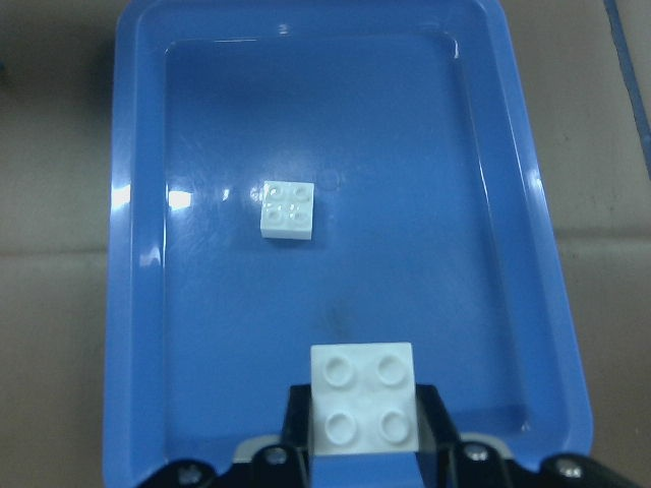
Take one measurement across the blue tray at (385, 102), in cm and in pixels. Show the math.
True span ≈ 26.1 cm
Opposite edges: (110, 243), (553, 243)
Apparent span = 553 - 110 = 443 px
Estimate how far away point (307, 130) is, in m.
0.33
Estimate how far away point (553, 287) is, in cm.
27.9
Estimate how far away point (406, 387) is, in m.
0.14
